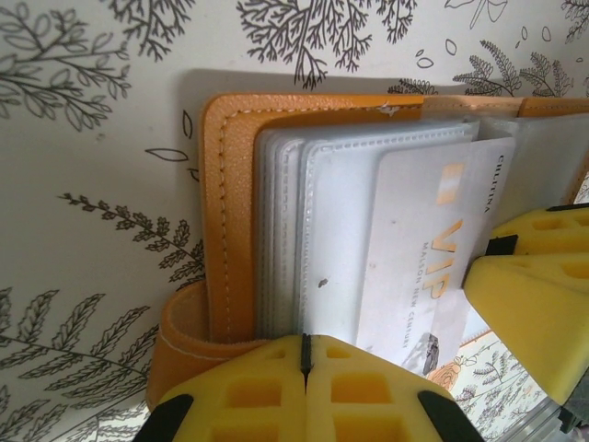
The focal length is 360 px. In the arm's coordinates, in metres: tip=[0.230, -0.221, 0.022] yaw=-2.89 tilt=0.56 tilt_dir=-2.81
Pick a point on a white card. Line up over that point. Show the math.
White card: pixel (433, 250)
Going straight down, the gripper lands at: (282, 328)
Gap right in the picture: about 0.043 m
Gap up in the picture: about 0.018 m
Picture right, in the arm's axes = (cos(yaw), sin(yaw)) = (cos(-2.89), sin(-2.89)) = (-0.969, -0.249)
Picture up, in the arm's axes = (-sin(yaw), cos(yaw)) = (0.249, -0.969)
Move = gap right * picture right + gap up * picture up = 0.043 * (-0.969, -0.249) + 0.018 * (0.249, -0.969) = (-0.037, -0.028) m
Target = tip + move = (0.230, -0.221) + (-0.037, -0.028) = (0.193, -0.249) m
Distance to move = sqrt((-0.037)^2 + (-0.028)^2) = 0.046 m
Already lined up (within 0.02 m)? 0.046 >= 0.02, so no
